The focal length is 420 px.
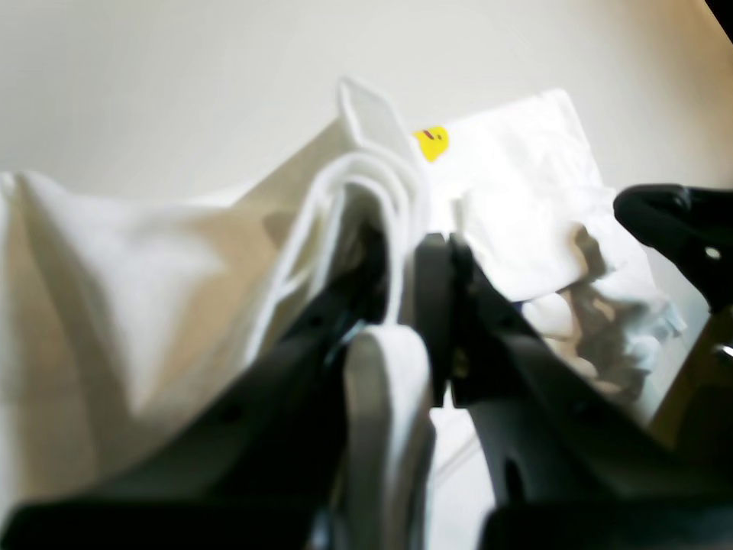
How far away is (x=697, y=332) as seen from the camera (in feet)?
1.157

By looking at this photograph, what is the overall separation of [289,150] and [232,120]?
2.9 centimetres

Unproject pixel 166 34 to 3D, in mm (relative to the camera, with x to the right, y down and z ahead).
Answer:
(-94, -115, 211)

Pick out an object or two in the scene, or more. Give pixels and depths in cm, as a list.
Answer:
- T-shirt [531, 192]: 29.5 cm

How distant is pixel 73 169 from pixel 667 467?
20.3 centimetres

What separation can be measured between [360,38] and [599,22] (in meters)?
0.410

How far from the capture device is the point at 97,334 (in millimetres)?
147

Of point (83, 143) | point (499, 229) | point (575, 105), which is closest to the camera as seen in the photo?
point (83, 143)

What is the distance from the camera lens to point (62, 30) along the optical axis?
7.50 inches

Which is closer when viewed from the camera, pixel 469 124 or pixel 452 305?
pixel 452 305

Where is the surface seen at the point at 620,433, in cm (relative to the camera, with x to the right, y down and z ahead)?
(3.6, 2.3, 5.5)

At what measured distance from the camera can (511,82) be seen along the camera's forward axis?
13.46 inches

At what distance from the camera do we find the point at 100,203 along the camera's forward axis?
16.8 cm

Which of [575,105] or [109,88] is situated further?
[575,105]

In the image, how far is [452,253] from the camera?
0.107m

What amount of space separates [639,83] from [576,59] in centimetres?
12.9

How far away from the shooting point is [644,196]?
9.16 inches

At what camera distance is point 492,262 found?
0.250m
